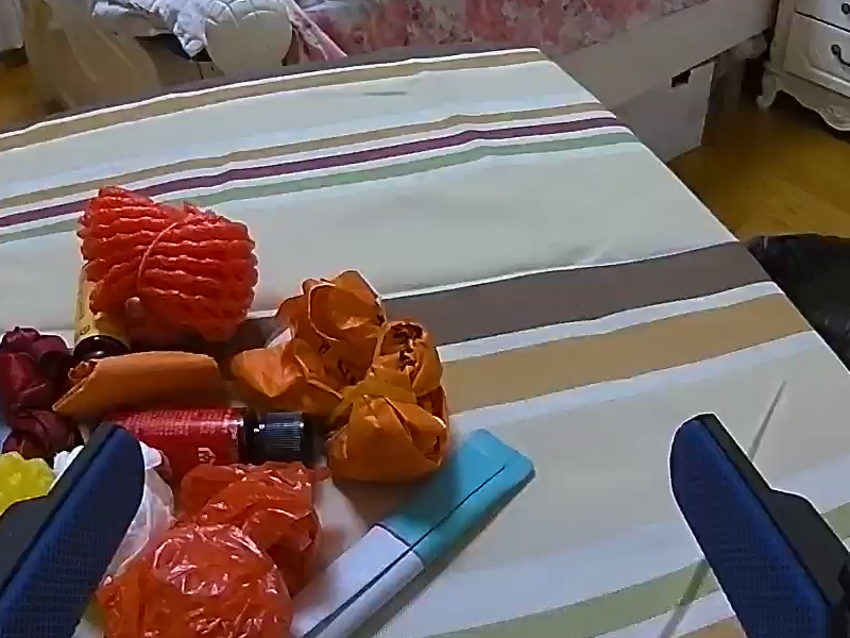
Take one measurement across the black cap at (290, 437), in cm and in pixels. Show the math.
Physical size ~ 2.3 cm
Edges: (243, 437), (318, 438)
Size in the image = sqrt((318 - 243)**2 + (438 - 437)**2) = 75 px
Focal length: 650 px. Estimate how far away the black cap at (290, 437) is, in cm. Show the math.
Distance from the camera = focal length * physical size / size in the image = 650 * 2.3 / 75 = 19.9 cm
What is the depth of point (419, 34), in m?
0.822
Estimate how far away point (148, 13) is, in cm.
75.4
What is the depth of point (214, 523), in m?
0.150
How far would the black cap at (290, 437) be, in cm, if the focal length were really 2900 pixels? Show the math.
Distance from the camera = focal length * physical size / size in the image = 2900 * 2.3 / 75 = 88.9 cm
